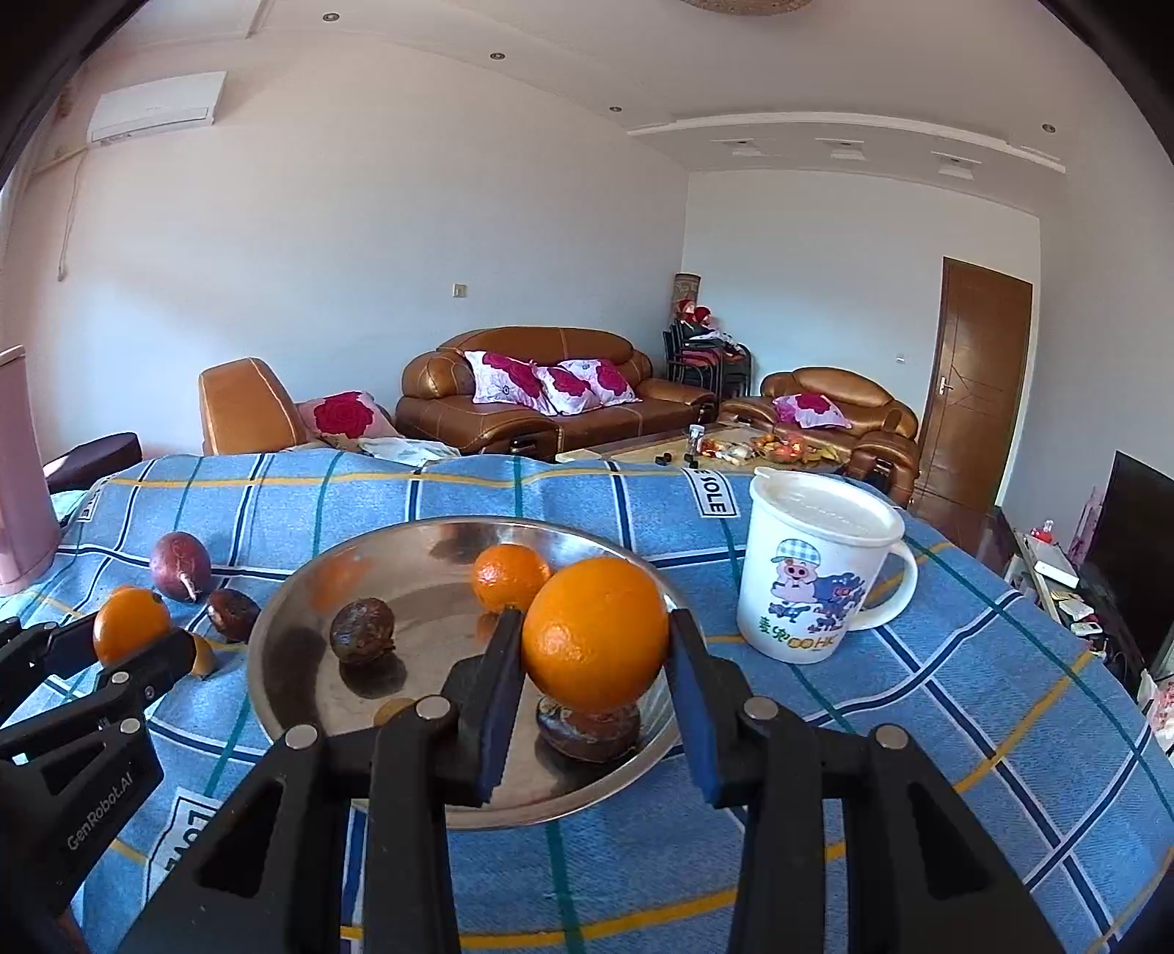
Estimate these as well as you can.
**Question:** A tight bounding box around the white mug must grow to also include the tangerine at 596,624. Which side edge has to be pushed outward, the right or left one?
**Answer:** left

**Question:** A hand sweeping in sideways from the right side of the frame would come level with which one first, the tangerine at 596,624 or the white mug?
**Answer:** the white mug

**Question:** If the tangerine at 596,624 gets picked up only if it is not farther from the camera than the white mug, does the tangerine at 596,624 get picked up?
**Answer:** yes

